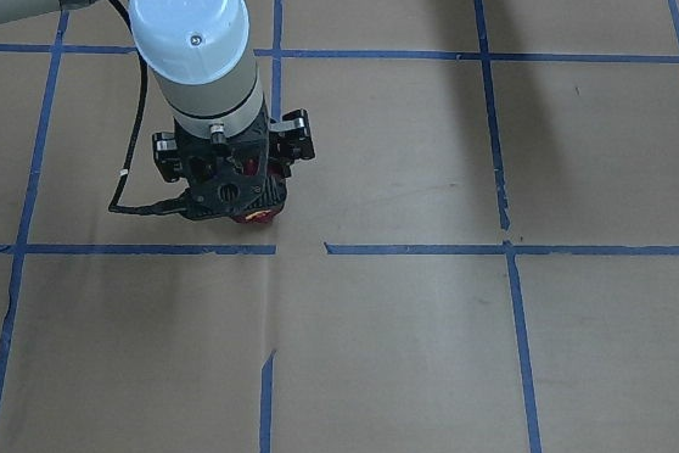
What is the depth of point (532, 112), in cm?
94.2
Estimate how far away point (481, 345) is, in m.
0.814
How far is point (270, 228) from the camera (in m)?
0.856
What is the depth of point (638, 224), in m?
0.885
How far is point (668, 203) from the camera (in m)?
0.902
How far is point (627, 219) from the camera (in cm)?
88.9
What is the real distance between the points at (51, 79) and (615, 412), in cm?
67.6
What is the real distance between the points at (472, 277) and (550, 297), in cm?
7.9
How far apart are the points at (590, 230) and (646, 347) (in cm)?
12.6
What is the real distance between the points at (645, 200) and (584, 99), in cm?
13.2
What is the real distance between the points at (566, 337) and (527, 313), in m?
0.043
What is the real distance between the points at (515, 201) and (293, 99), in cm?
26.5
